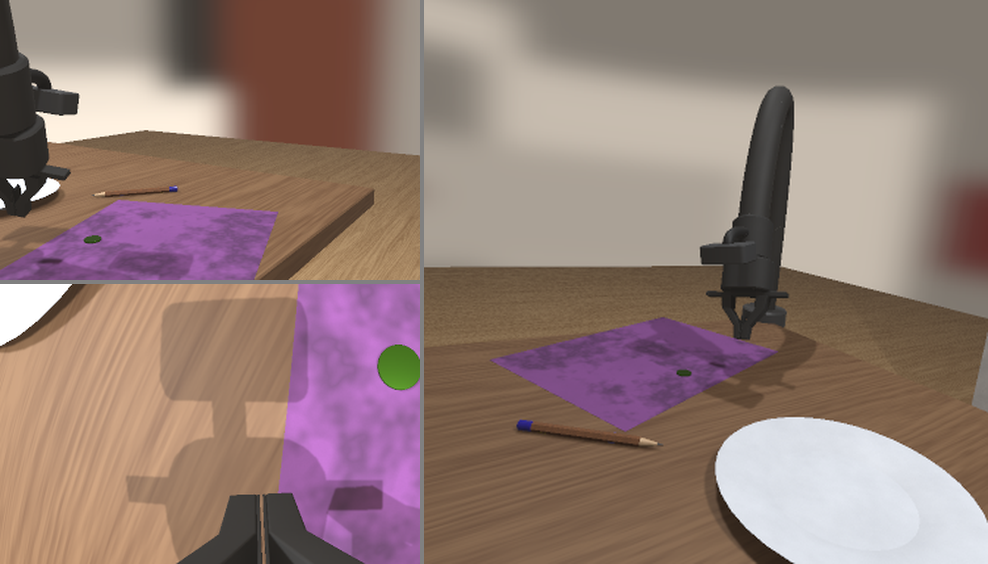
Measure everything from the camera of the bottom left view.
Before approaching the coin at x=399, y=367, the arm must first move 60 mm to the right and 33 mm up.
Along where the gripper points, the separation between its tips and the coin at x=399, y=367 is 51 mm.
